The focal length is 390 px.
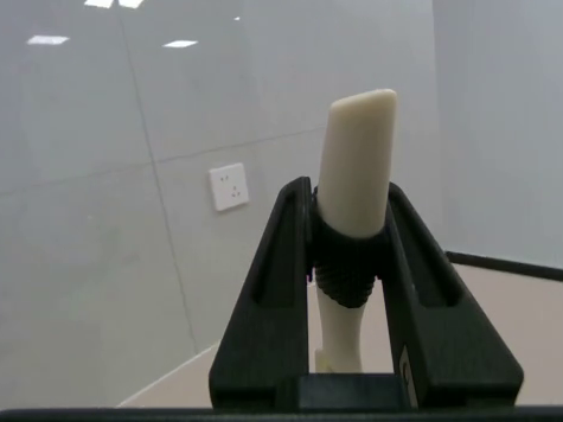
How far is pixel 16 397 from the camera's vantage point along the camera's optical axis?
46.9 centimetres

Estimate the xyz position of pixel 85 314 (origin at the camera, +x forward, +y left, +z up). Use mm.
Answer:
(507, 244, -130)

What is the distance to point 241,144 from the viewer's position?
2.086 ft

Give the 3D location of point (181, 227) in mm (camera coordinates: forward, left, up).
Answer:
(584, 144, -23)

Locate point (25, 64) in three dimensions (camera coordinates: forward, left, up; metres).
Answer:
(0.438, 0.271, 0.156)

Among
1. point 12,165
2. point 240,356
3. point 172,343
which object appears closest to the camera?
point 240,356

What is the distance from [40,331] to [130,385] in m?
0.153

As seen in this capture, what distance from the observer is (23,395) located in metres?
0.475

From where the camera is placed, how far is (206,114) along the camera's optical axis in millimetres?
588

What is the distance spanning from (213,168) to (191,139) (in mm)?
57

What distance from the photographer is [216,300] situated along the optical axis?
643mm

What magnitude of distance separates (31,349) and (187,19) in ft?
1.518

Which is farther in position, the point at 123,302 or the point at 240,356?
the point at 123,302

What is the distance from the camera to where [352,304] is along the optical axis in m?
0.100

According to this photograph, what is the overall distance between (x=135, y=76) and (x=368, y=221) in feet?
1.673

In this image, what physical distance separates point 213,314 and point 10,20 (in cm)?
46.0

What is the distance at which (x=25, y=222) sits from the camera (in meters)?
0.452

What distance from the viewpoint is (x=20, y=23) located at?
0.434m

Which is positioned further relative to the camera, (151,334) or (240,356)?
(151,334)

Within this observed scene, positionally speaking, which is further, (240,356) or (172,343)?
(172,343)

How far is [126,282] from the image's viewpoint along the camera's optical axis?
53.7cm

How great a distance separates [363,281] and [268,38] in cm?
64.0

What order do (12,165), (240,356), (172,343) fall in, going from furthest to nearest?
(172,343), (12,165), (240,356)
